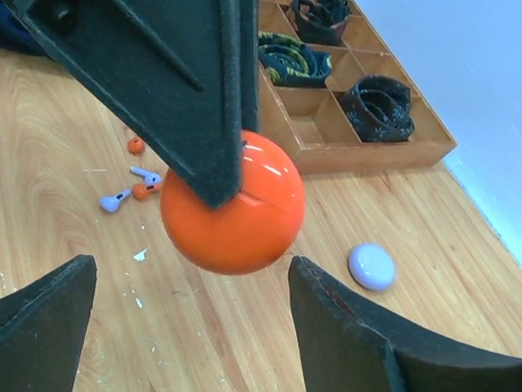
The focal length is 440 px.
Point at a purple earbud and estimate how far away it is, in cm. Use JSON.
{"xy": [113, 204], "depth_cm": 37.6}
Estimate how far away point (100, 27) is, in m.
0.128
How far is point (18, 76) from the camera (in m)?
0.429
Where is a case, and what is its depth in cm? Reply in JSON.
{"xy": [235, 218], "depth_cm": 13.8}
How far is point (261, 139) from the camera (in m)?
0.143
